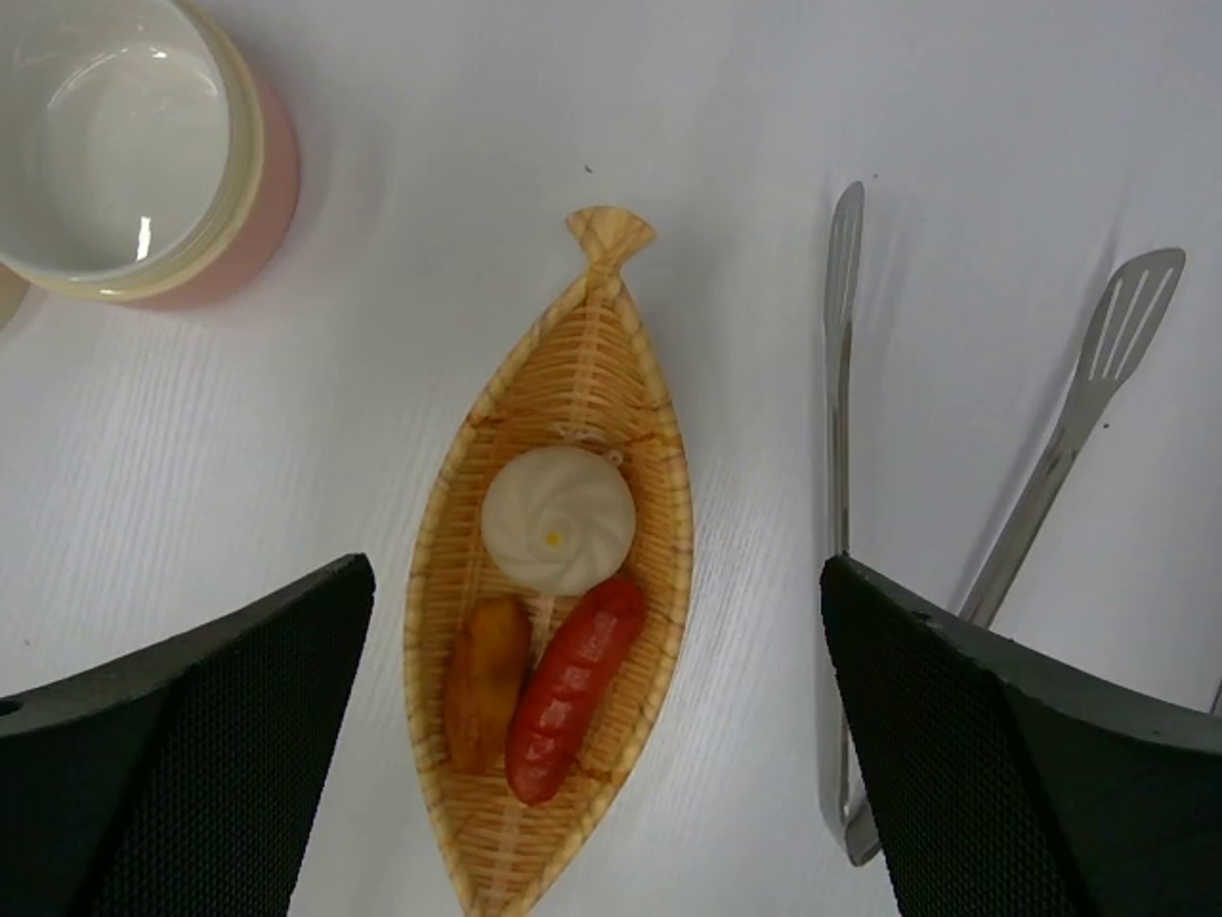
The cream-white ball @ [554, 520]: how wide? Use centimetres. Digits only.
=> 5.9
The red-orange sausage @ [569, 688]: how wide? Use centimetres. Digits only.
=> 2.9
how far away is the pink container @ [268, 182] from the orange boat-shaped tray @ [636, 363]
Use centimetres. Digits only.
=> 15.4
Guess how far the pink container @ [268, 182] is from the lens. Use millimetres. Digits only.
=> 278
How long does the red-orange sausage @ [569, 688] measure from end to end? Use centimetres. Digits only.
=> 9.3
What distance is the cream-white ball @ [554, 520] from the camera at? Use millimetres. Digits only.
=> 275
